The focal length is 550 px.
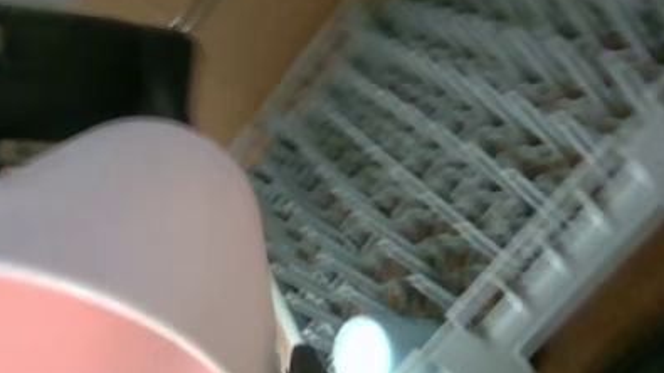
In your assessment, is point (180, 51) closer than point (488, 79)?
Yes

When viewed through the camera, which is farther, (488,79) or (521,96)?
(488,79)

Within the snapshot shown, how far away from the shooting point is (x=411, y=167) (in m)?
0.615

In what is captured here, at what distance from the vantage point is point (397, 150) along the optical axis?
644mm

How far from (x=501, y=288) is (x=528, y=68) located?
26.8 centimetres

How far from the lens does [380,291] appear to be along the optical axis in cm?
56.3

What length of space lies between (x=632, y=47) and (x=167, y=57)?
442 mm

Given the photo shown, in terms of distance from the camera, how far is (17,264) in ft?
0.202

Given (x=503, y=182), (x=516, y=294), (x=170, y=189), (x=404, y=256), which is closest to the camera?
(x=170, y=189)

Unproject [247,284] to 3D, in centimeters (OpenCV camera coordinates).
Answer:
(-1.4, 1.6, 9.0)

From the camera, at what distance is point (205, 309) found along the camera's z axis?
0.074 meters

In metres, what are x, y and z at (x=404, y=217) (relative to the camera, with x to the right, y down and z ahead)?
(0.074, 0.032, 0.588)

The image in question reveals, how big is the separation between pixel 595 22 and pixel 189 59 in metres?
0.451

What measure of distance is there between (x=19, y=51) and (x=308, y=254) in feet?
1.649

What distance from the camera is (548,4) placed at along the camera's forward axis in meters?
0.561

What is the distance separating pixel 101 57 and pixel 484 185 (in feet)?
1.346

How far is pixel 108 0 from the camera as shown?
0.741m

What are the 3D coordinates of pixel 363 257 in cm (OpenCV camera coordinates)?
(3.3, 7.7, 60.1)

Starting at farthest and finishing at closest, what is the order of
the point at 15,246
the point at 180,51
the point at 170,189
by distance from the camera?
the point at 180,51, the point at 170,189, the point at 15,246

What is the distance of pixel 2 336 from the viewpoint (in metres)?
0.109

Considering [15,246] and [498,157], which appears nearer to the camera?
[15,246]

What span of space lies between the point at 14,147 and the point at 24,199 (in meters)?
0.136

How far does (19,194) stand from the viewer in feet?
0.262
